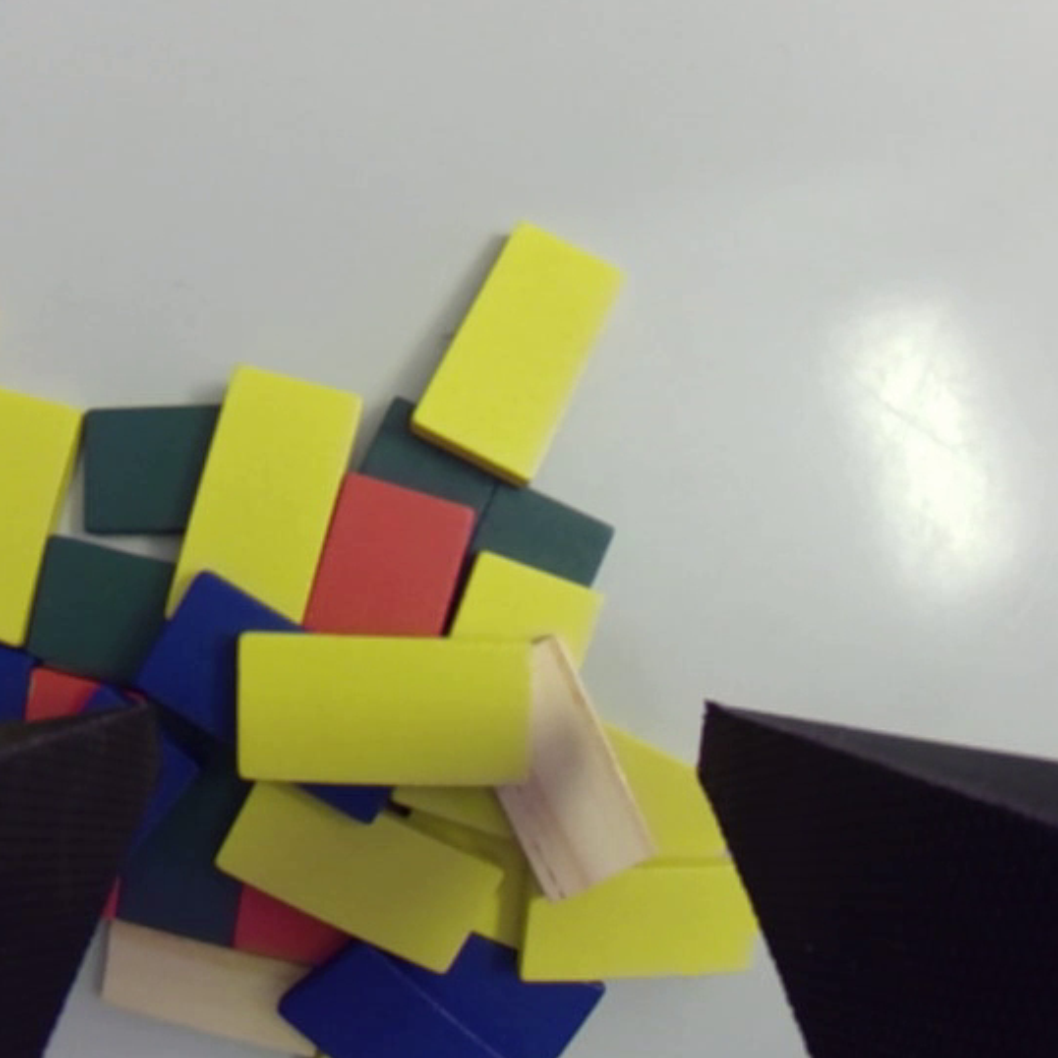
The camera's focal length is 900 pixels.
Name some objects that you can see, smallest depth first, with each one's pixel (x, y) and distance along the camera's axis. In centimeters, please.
yellow wooden block: [311, 706]; 12.4 cm
blue wooden block: [191, 665]; 12.9 cm
yellow wooden block: [386, 883]; 13.2 cm
yellow wooden block: [693, 917]; 13.3 cm
red wooden block: [392, 559]; 13.4 cm
yellow wooden block: [280, 453]; 13.6 cm
yellow wooden block: [502, 596]; 13.6 cm
red wooden block: [266, 927]; 13.7 cm
yellow wooden block: [223, 992]; 13.7 cm
red wooden block: [52, 693]; 13.8 cm
yellow wooden block: [498, 394]; 13.9 cm
yellow wooden block: [679, 815]; 13.9 cm
dark green wooden block: [97, 612]; 14.0 cm
dark green wooden block: [142, 465]; 14.1 cm

